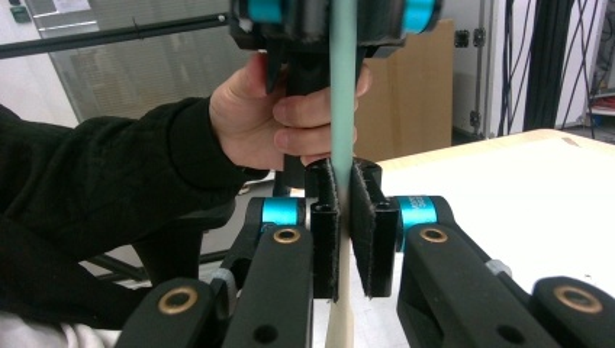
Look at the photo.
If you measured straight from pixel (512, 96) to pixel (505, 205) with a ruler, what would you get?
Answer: 105 cm
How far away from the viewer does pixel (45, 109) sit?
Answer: 184 cm
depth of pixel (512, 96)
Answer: 123 cm
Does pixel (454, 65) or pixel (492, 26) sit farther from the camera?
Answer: pixel (454, 65)
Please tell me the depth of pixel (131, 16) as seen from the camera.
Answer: 175 cm
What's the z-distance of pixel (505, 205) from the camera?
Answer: 40 cm
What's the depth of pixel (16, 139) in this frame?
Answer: 30 cm
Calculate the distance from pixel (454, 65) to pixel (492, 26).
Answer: 40 cm
